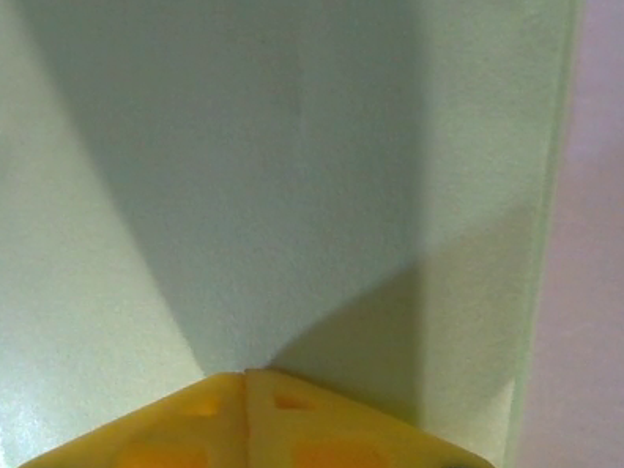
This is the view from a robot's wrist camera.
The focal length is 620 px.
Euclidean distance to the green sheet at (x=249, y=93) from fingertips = 4.7 centimetres
